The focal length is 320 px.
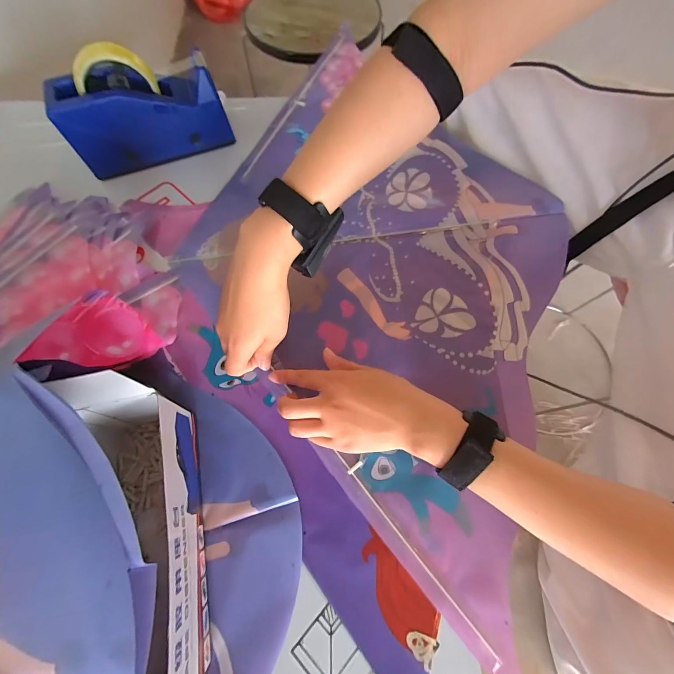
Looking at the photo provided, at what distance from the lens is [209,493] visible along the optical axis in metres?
0.314

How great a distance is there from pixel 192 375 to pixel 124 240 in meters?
0.206

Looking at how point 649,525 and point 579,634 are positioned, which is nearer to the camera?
point 649,525

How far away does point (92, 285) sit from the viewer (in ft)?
1.232

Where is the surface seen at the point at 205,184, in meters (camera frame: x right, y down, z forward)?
(-0.215, -0.251, 0.520)

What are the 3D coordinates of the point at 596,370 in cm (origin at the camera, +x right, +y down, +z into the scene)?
(67.3, 8.6, 82.1)

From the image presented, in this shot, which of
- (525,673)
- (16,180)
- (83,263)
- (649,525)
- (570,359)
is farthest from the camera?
(570,359)

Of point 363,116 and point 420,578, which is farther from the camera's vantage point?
point 420,578

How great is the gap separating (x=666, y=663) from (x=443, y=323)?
11.77 inches

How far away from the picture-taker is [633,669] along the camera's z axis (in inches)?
8.37

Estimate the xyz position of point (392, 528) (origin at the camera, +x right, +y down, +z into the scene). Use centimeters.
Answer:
(5.3, 18.3, 30.2)

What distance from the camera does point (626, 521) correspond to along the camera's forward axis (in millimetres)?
206

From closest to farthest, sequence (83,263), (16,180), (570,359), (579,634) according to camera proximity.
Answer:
1. (579,634)
2. (83,263)
3. (16,180)
4. (570,359)

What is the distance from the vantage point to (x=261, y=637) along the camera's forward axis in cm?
27.4

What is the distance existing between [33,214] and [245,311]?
1.211 feet

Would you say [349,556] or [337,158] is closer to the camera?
[337,158]

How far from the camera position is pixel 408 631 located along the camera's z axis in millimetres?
276

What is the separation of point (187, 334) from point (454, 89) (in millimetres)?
354

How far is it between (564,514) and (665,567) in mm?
52

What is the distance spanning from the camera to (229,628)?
0.274 meters

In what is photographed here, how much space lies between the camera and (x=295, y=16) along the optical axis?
0.667 metres

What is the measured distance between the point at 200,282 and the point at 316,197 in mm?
218

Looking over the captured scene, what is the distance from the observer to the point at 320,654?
10.67 inches
